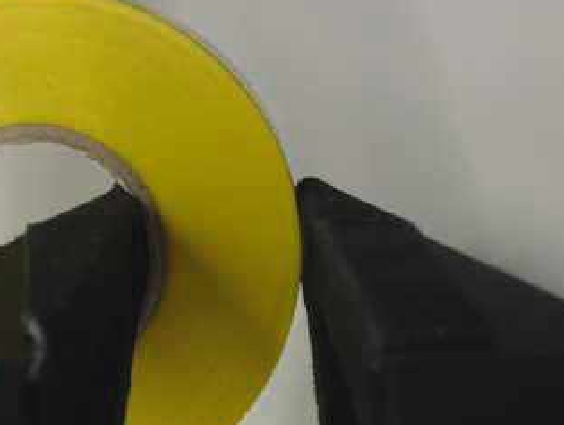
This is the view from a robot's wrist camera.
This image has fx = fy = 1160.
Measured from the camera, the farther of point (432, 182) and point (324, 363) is point (432, 182).
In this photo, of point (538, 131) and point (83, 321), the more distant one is point (538, 131).
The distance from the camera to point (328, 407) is 5.1 inches.
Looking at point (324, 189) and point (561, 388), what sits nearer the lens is point (561, 388).
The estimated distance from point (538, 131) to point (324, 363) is 5.2 inches.
